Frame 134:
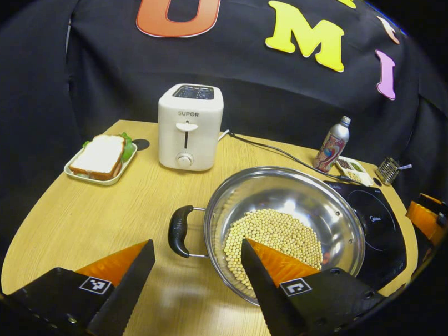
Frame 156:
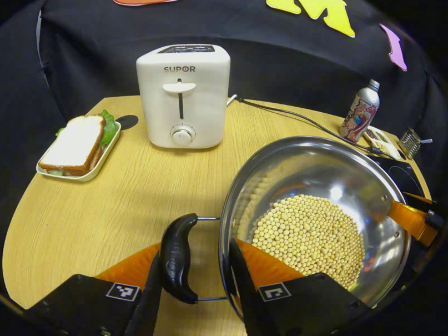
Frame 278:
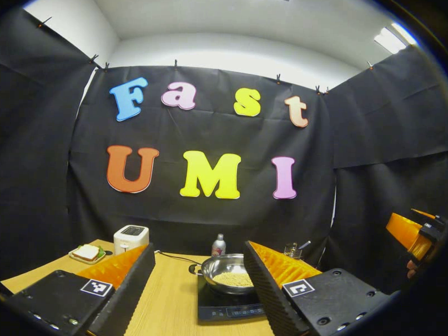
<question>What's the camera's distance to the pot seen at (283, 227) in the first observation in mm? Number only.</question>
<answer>284</answer>
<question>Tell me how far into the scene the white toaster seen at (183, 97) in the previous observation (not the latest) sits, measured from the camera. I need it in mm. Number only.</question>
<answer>186</answer>
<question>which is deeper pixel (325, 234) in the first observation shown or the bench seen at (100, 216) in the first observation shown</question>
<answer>pixel (325, 234) in the first observation shown</answer>
